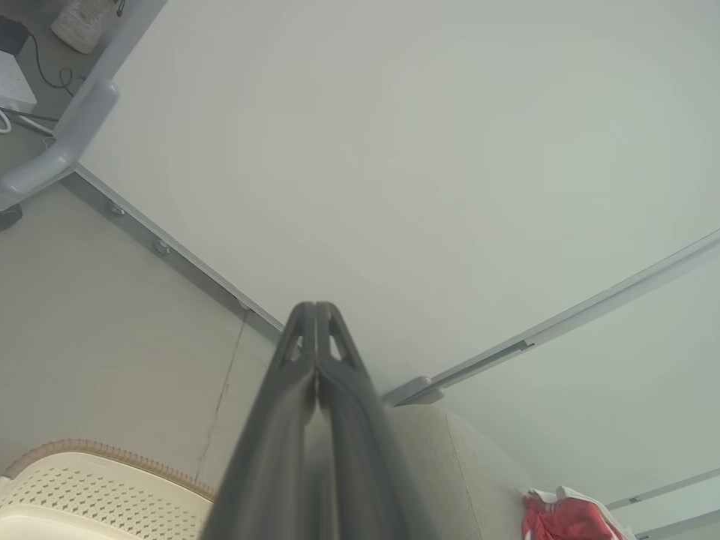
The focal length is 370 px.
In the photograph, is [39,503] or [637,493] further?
[637,493]

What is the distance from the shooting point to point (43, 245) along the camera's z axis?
0.549m

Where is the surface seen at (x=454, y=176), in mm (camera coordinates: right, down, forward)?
(170, -168, 685)

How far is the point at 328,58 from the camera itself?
56.0 cm

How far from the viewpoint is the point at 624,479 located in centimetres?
134.4

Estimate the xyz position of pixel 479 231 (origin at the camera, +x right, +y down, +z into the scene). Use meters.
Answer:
(0.236, -0.076, 0.754)

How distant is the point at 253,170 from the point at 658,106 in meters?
0.690

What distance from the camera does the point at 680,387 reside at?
106.2cm

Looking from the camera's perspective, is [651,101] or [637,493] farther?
[637,493]

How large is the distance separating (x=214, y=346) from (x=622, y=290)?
91.4cm

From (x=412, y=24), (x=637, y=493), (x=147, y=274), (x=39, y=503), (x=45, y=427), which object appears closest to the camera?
(x=39, y=503)

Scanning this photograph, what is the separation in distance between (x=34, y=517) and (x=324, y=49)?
2.358 ft

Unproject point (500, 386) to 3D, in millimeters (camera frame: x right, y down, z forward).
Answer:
(389, 324, 1036)

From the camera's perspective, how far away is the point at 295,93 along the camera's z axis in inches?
22.96

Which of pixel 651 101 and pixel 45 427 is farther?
pixel 651 101

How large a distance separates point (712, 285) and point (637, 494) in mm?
1029

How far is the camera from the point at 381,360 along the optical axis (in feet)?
3.131

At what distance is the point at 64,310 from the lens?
1.710ft

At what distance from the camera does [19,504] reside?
0.336 m

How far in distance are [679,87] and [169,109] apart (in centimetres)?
83.2

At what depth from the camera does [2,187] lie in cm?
47.3

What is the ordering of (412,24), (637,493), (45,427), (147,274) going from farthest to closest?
(637,493)
(147,274)
(412,24)
(45,427)

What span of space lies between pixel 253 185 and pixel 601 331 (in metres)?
0.882
